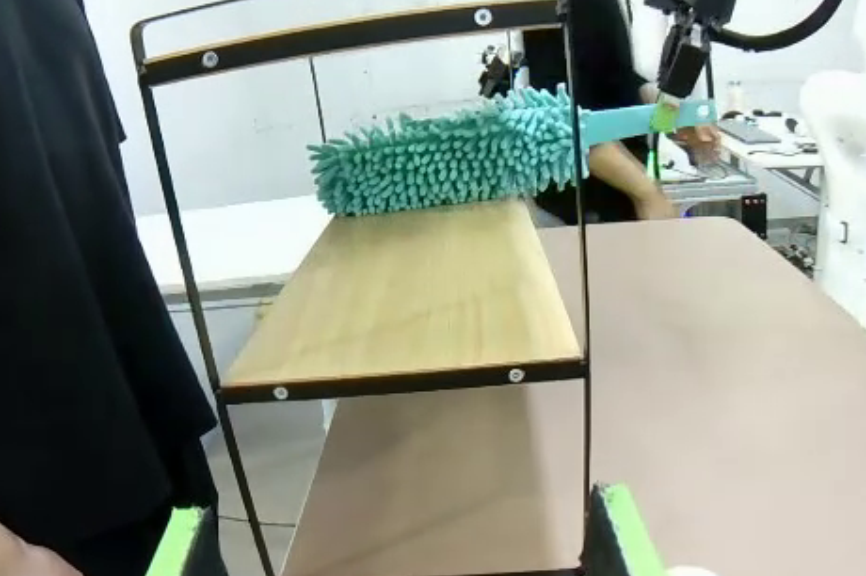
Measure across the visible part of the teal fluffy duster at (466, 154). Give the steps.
Physical size ≈ 27.1 cm
Endpoints: (317, 184), (572, 133)
Apparent size = √((572 − 317)² + (184 − 133)²) = 260 px
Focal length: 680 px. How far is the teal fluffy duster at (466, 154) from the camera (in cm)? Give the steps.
Depth = focal length × physical size ÷ apparent size = 680 × 27.1 ÷ 260 = 70.9 cm
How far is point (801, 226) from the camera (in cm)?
334.8
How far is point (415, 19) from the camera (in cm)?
28.5
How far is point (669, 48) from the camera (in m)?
0.557
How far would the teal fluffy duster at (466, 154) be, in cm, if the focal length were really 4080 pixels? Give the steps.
Depth = focal length × physical size ÷ apparent size = 4080 × 27.1 ÷ 260 = 425.3 cm
